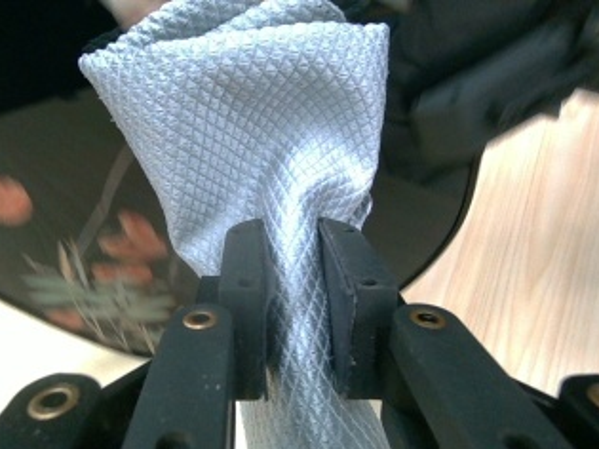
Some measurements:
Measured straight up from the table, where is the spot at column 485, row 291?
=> 0.0 centimetres.
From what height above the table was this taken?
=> 20.9 centimetres.
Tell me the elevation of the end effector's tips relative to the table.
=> 11.0 centimetres.
